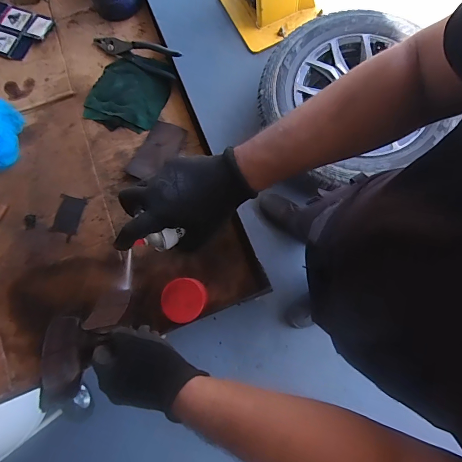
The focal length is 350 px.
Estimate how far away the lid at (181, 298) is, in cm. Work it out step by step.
Edge pixels: (160, 300), (207, 300)
Real span ≈ 7.3 cm
Span in pixels = 207 - 160 = 47 px
Distance from the camera = focal length × real span / span in pixels = 350 × 7.3 / 47 = 54.4 cm
